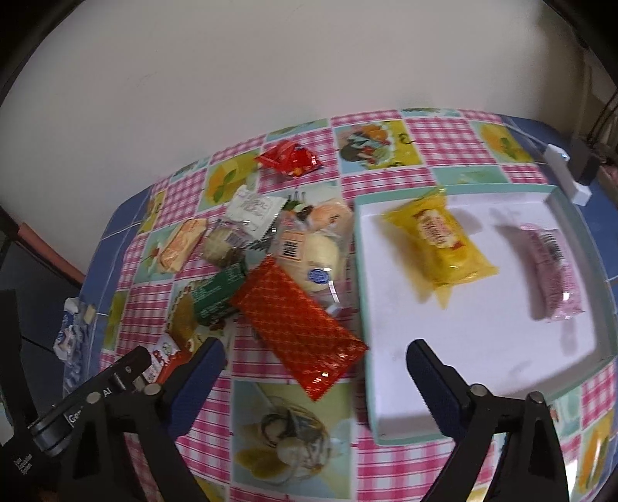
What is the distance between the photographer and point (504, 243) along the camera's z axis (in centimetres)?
19.4

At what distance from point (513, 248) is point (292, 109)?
410mm

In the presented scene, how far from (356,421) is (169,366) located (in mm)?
201

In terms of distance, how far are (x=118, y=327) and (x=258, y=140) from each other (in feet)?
1.398

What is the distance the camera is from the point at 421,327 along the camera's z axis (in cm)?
18.7

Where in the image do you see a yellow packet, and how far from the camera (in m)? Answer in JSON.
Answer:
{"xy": [440, 243], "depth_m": 0.169}

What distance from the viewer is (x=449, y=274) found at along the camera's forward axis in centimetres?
16.9

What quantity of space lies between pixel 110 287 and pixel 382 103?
641 mm

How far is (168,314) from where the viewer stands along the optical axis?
27.7 cm

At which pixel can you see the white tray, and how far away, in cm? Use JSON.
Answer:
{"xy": [482, 347], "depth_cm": 16.1}

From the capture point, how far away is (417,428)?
149 millimetres

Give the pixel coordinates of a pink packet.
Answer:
(548, 266)

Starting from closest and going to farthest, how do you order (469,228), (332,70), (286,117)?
(469,228), (332,70), (286,117)

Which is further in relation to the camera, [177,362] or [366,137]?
[366,137]

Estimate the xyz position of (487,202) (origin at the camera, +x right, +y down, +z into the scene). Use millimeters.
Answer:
(209, -83, 220)

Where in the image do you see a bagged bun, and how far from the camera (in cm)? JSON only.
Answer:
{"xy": [320, 243], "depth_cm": 20.7}

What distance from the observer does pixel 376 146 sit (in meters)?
0.311

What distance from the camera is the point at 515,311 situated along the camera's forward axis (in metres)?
0.162

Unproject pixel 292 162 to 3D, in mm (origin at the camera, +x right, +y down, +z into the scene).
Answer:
(-27, -147, 294)

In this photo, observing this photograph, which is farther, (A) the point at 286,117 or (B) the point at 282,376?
(A) the point at 286,117

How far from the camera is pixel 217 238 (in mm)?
284
